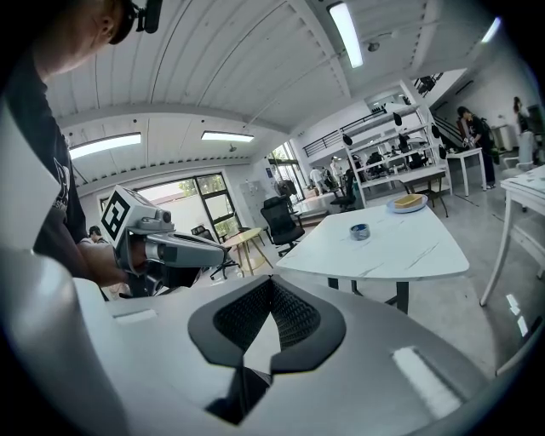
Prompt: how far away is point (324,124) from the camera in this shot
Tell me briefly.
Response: Depth: 6.55 metres.

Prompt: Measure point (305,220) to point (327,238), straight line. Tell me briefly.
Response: Close to 3.09 metres.

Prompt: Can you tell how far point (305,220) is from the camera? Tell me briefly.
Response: About 3.68 metres.

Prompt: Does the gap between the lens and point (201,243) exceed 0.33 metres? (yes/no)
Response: no

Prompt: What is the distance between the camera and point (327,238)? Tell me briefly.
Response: Around 0.66 metres.

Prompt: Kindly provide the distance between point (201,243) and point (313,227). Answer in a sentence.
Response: They're about 3.27 metres apart.

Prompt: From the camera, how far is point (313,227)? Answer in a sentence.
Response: I'd say 3.22 metres.

